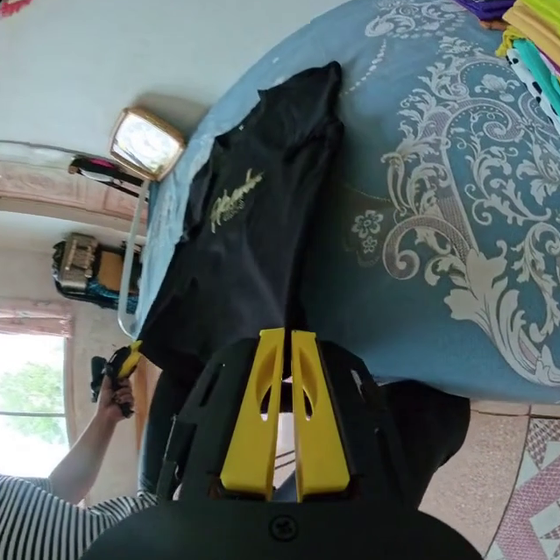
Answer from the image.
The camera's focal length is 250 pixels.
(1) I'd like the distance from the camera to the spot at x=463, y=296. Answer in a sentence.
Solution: The camera's distance to the spot at x=463, y=296 comes out to 0.3 m.
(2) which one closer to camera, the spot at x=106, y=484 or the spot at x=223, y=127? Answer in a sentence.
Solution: In this photo, of the spot at x=106, y=484 and the spot at x=223, y=127, the one closer to the camera is the spot at x=223, y=127.
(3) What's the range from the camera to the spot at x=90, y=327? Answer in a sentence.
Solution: Looking through the camera, the spot at x=90, y=327 is about 3.8 m away.
